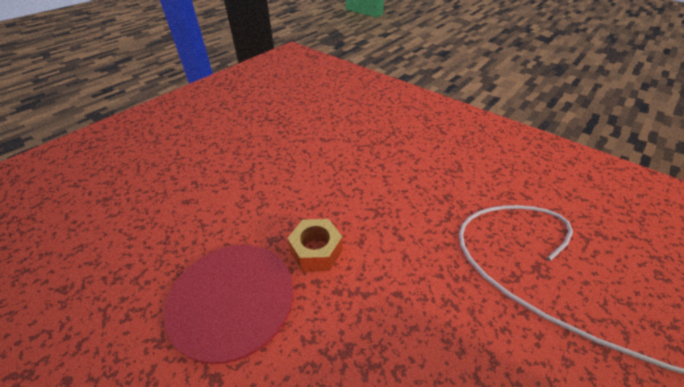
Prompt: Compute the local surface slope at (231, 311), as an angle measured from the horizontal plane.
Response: 0°

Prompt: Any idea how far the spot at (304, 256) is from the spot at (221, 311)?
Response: 0.07 m

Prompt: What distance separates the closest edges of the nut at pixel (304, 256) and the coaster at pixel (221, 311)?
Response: 0.01 m

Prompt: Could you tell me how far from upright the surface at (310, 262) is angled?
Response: 0°

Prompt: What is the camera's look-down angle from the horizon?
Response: 45°

